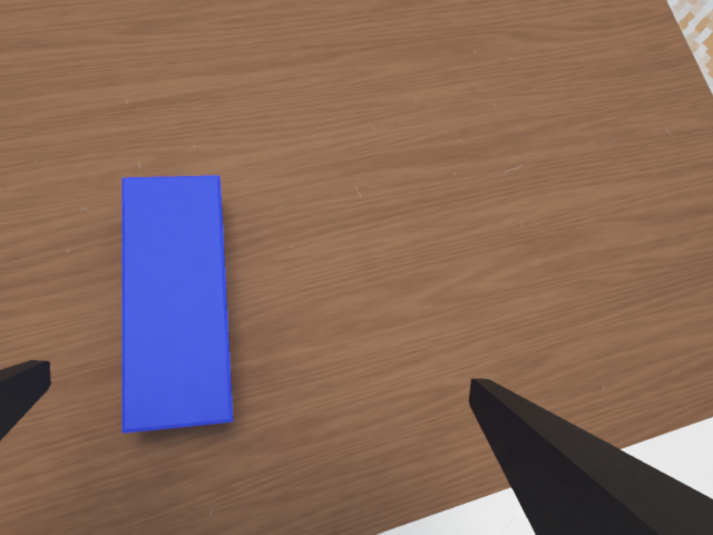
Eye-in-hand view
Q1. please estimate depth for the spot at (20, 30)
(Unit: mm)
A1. 219 millimetres

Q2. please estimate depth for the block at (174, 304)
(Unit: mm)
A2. 179 millimetres

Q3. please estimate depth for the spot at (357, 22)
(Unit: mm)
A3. 263 millimetres

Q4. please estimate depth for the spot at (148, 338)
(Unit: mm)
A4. 174 millimetres

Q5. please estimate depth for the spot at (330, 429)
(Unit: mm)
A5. 207 millimetres

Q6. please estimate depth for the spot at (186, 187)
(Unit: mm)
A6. 191 millimetres

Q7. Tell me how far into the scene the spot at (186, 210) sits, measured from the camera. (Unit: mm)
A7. 189 millimetres

